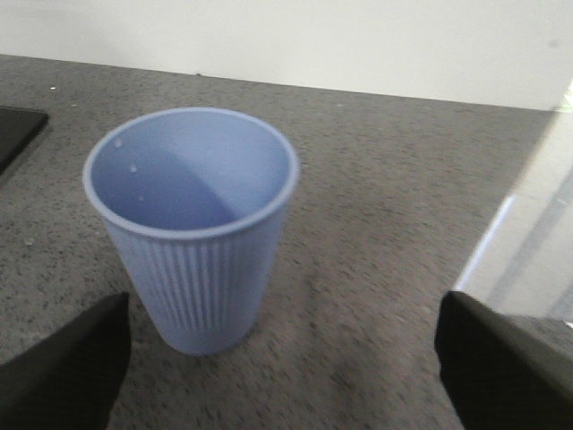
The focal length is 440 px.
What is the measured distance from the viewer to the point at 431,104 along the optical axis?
0.43m

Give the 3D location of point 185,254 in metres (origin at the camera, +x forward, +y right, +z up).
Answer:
(0.154, -0.036, -0.017)

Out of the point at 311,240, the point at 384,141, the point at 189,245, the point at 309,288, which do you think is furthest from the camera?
the point at 384,141

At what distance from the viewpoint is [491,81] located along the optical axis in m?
0.42

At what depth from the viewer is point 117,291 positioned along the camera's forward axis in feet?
0.83

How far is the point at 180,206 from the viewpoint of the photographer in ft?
0.73

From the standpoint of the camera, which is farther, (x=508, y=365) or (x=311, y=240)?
(x=311, y=240)

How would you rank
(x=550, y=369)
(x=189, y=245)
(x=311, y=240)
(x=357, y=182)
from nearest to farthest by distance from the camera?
(x=550, y=369), (x=189, y=245), (x=311, y=240), (x=357, y=182)

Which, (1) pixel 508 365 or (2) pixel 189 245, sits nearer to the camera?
(1) pixel 508 365

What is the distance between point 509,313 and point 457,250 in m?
0.05

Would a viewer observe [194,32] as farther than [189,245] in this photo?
Yes

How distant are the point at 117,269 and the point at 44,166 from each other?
0.402ft

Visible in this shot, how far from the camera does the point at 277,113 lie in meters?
0.40

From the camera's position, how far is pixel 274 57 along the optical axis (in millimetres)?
423

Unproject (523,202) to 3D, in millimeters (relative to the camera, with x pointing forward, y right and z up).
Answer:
(338, 178, 2)

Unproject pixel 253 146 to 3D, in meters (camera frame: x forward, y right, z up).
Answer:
(0.202, -0.017, 0.027)

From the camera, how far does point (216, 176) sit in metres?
0.22

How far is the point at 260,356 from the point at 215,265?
8.8 cm

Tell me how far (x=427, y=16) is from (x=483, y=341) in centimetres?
36.1

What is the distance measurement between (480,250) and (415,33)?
0.21m

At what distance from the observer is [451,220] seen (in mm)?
318

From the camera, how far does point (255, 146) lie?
201mm

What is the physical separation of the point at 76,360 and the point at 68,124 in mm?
336
